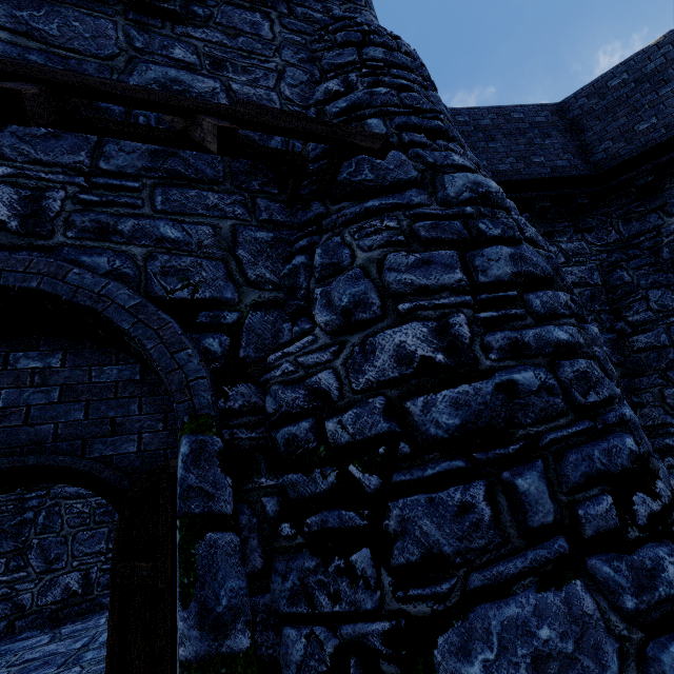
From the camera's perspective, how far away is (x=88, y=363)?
3.55m

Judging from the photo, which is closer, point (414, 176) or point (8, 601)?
point (414, 176)

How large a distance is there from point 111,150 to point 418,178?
3.20 m

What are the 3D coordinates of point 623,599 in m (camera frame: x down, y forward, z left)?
(1.73, 2.22, -1.89)

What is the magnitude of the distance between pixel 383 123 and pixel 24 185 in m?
3.75

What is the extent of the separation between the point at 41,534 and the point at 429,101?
12.1m

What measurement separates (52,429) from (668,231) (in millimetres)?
11582

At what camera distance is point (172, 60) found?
13.7 ft

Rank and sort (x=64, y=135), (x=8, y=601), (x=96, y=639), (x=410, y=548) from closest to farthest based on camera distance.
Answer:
(x=410, y=548) → (x=64, y=135) → (x=96, y=639) → (x=8, y=601)

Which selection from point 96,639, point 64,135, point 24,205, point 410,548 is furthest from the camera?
point 96,639

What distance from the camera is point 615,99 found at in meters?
8.24

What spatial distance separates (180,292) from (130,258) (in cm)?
54

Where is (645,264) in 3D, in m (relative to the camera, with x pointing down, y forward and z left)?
(-1.59, 7.42, -6.78)

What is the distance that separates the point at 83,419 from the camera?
3354 mm

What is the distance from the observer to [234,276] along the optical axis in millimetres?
3365

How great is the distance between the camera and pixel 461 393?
8.00ft

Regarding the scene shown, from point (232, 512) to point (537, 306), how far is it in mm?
3072

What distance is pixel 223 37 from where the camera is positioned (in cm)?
464

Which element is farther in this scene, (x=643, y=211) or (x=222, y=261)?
(x=643, y=211)

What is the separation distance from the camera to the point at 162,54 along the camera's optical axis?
415cm

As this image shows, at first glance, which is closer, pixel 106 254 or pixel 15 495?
pixel 106 254

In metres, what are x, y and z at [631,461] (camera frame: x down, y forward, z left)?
(1.01, 2.72, -2.38)

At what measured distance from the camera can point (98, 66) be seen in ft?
12.3
